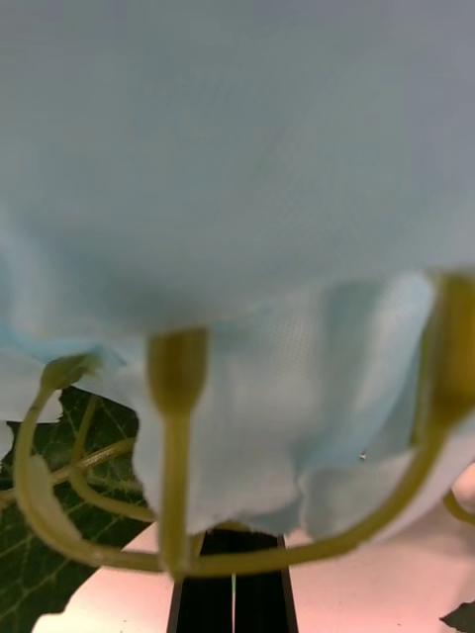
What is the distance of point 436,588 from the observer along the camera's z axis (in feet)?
0.474

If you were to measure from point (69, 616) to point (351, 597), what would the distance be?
0.357ft

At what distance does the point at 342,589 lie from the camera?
144mm

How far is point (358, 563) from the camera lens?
13.9 cm

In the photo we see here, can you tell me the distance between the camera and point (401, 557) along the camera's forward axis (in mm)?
138

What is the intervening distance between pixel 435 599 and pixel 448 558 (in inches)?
0.88

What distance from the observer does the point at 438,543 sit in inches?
5.34

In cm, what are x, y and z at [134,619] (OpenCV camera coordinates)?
(-4.0, 11.8, 15.0)

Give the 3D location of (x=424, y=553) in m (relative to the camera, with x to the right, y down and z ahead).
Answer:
(0.067, 0.085, 0.137)

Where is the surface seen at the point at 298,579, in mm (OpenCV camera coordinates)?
(23, 97, 142)

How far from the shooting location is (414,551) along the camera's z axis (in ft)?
0.449

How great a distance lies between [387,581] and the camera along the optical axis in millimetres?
143

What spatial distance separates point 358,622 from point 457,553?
0.049 meters

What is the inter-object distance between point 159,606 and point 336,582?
68mm

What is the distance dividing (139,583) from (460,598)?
12.2 cm

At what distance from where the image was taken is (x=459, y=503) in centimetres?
12.8

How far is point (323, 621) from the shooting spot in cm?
15.1
